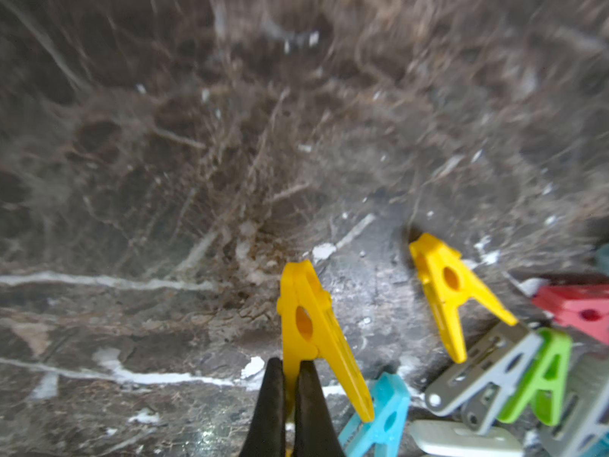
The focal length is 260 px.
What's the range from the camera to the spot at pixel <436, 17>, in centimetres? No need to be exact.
I'd estimate 9 cm.
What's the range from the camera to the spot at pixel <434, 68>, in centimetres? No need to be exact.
I'd estimate 9 cm.
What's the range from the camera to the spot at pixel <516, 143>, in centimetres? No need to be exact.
I'd estimate 11 cm.
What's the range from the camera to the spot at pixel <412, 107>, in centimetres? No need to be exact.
I'd estimate 10 cm.
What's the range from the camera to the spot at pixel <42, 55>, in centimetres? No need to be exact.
I'd estimate 7 cm.
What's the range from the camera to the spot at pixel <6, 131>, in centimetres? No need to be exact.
I'd estimate 8 cm.
